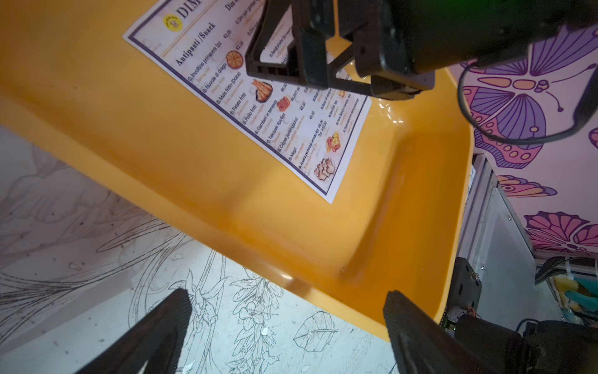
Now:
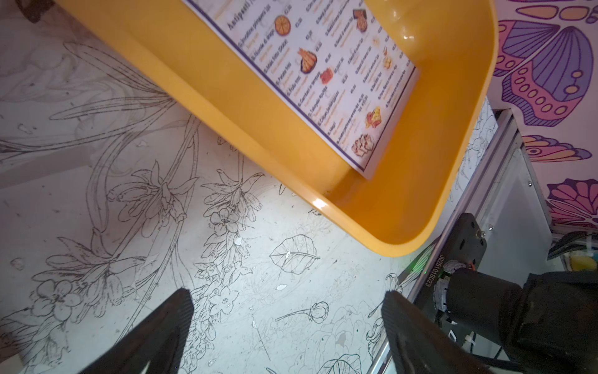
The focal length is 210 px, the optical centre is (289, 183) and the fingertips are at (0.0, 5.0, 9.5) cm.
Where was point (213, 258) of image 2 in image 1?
[243, 354]
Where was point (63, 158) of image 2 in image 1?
[108, 286]
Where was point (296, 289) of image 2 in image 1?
[319, 367]
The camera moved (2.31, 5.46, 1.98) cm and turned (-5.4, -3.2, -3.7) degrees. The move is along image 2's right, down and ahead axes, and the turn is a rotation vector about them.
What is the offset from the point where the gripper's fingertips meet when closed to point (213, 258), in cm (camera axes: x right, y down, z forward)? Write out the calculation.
In image 1: (243, 354)
Lens distortion: small, but non-square pixels can throw off triangulation
Depth by eye ≈ 15.8 cm
Right of the camera ≈ -5.7 cm
Down from the camera ≈ 5.3 cm
From the fingertips = (right, down, depth) − fingertips = (-5.7, 5.3, 15.8) − (0.0, 5.0, 9.5) = (-5.7, 0.3, 6.3) cm
Between the fingers? no
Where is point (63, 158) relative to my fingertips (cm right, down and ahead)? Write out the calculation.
In image 1: (108, 286)
Lens distortion: small
With the camera's turn undone = (108, 286) rotated by (5.4, 3.2, 3.7) degrees = (128, 248)
Shift in y = 248 − 158 = 90 px
Pixels from centre = 248 − 183 = 65 px
Depth = (focal length × move down − pixels from centre × move ahead) / shift = (210 × 5.46 − 65 × 1.98) / 90 = (1146.6 − 128.7) / 90 = 1017.9 / 90 = 11.3 cm
Right of the camera = (x − centre x) × depth / focal length = (63 − 289) × 11.3 / 210 = -12.2 cm
Down from the camera = (y − centre y) × depth / focal length = (158 − 183) × 11.3 / 210 = -1.3 cm
From the fingertips = (right, down, depth) − fingertips = (-12.2, -1.3, 11.3) − (0.0, 5.0, 9.5) = (-12.2, -6.3, 1.8) cm
Between the fingers? no
